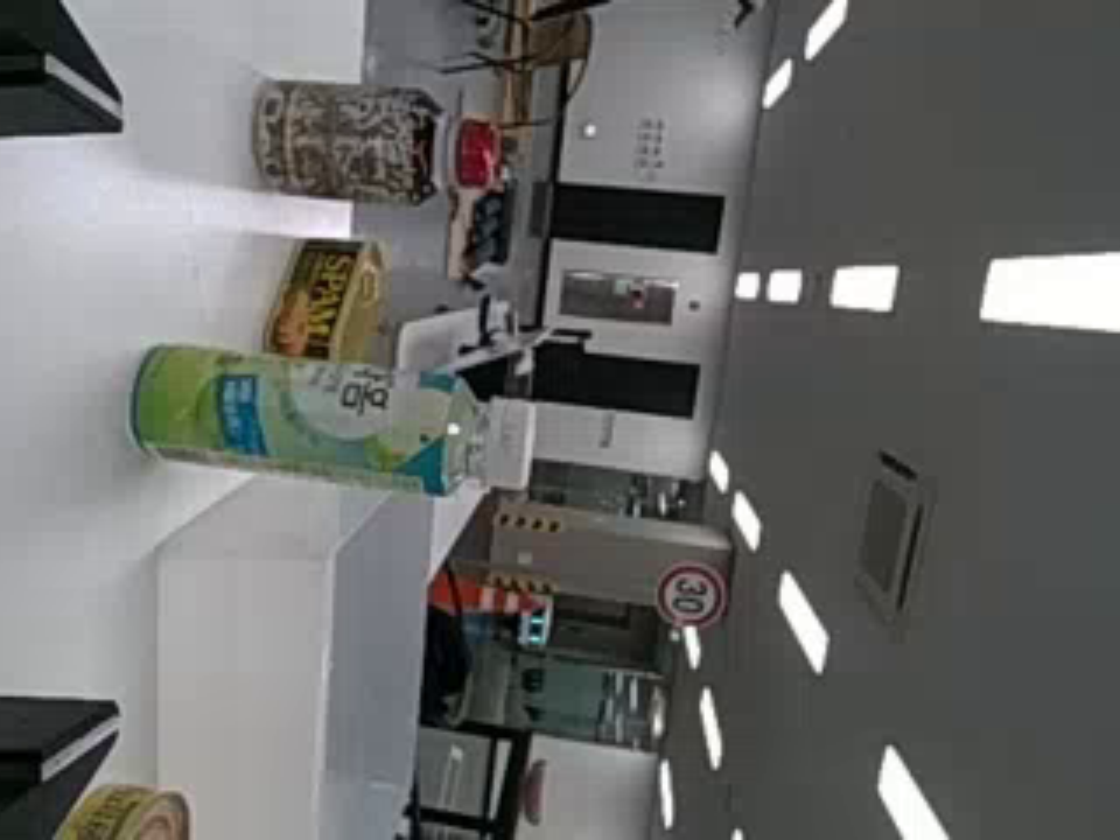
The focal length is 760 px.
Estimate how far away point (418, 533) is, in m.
0.635
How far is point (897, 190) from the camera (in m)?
4.768
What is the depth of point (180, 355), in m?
0.346
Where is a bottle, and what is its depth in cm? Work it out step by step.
Pixel: (351, 425)
Edge pixels: (325, 477), (341, 366)
Span in the image = sqrt((341 - 325)**2 + (477 - 366)**2) = 112 px
Real span ~ 4.9 cm
Distance from the camera = focal length * real span / span in the image = 760 * 4.9 / 112 = 33.3 cm
